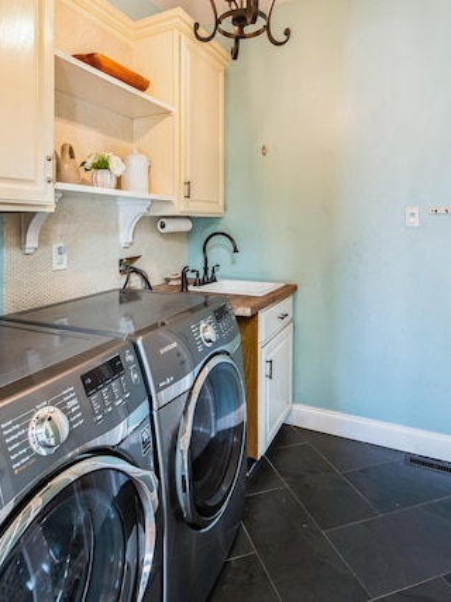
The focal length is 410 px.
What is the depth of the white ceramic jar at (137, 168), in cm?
214.1
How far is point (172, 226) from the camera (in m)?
2.574
